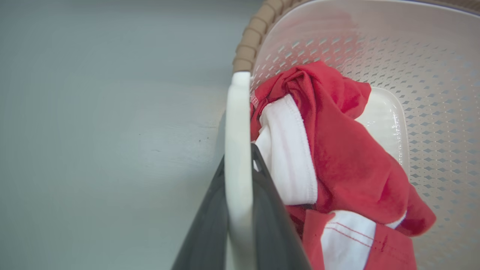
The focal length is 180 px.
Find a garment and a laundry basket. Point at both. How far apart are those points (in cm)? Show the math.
Garment: pixel (364, 188), depth ≈ 12.5 cm
Laundry basket: pixel (400, 45), depth ≈ 16.4 cm
Gap in the image plane ≈ 14.0 cm
Depth gap = 16.4 - 12.5 = 3.9 cm
Total distance = sqrt(gap in the image plane^2 + depth gap^2) = sqrt(14.0^2 + 3.9^2) = 14.5 cm
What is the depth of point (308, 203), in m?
0.139
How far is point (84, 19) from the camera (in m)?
0.197
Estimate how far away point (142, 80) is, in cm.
21.4
